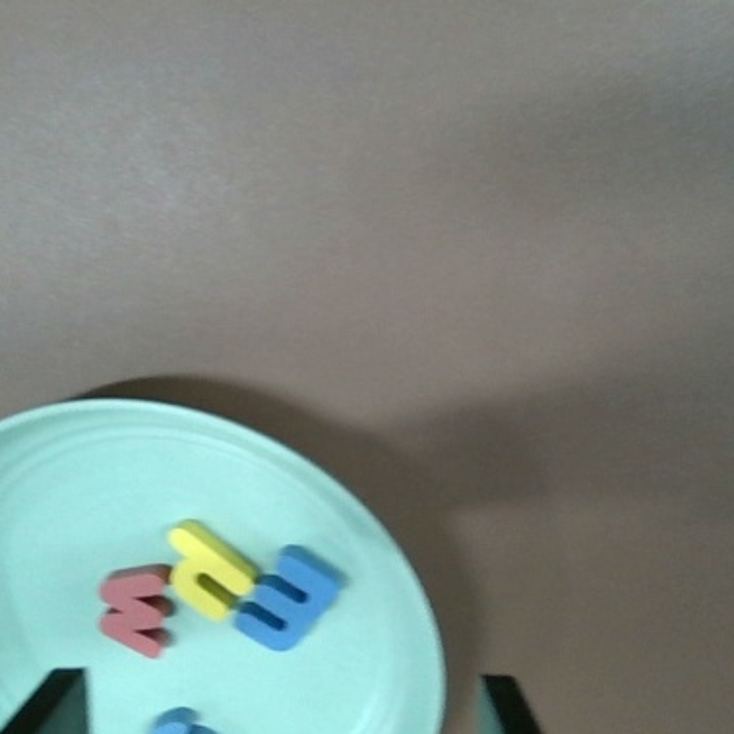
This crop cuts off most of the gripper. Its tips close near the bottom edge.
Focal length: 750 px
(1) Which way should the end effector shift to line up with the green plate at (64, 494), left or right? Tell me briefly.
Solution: Left, as far as I can tell.
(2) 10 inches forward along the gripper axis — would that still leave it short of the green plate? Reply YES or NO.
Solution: NO
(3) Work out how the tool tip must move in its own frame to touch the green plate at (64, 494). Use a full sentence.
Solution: It's 3.3 inches left, 1.3 inches up and 4.1 inches forward in the gripper's frame.
